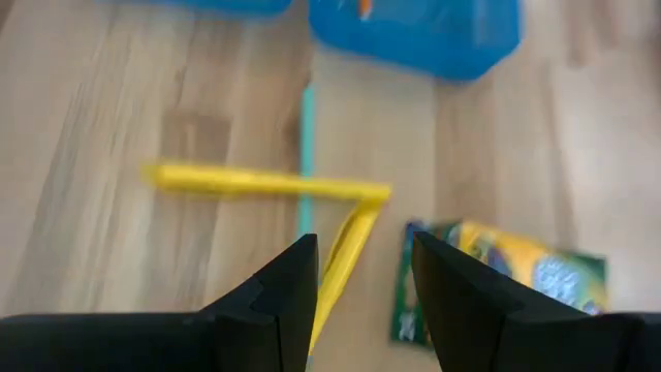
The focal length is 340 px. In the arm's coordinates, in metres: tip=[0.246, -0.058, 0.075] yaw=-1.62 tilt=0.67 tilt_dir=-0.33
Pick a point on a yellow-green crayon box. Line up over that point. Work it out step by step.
Yellow-green crayon box: at (561, 273)
Where the gripper would land: (320, 265)
Error right in the picture ≈ 0.128 m
Error up in the picture ≈ -0.006 m
Picture right, in the arm's axes = (cos(yaw), sin(yaw)) = (cos(-1.62), sin(-1.62)) = (-0.049, -0.999)
Picture up, in the arm's axes = (-sin(yaw), cos(yaw)) = (0.999, -0.049)
Move = error right · picture right + error up · picture up = 0.128 · (-0.049, -0.999) + (-0.006) · (0.999, -0.049) = (-0.012, -0.128) m
New position = tip + move = (0.246, -0.058) + (-0.012, -0.128) = (0.234, -0.186) m
Distance to move = √((-0.012)² + (-0.128)²) = 0.129 m
Lined up to begin with (within 0.02 m)? 0.129 ≥ 0.02, so no
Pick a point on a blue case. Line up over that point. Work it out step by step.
Blue case: at (435, 47)
Where the gripper would land: (320, 265)
Error right in the picture ≈ 0.067 m
Error up in the picture ≈ 0.133 m
Picture right, in the arm's axes = (cos(yaw), sin(yaw)) = (cos(-1.62), sin(-1.62)) = (-0.049, -0.999)
Picture up, in the arm's axes = (-sin(yaw), cos(yaw)) = (0.999, -0.049)
Move = error right · picture right + error up · picture up = 0.067 · (-0.049, -0.999) + 0.133 · (0.999, -0.049) = (0.130, -0.073) m
New position = tip + move = (0.246, -0.058) + (0.130, -0.073) = (0.376, -0.131) m
Distance to move = √(0.130² + (-0.073)²) = 0.149 m
Lined up to begin with (within 0.02 m)? 0.149 ≥ 0.02, so no
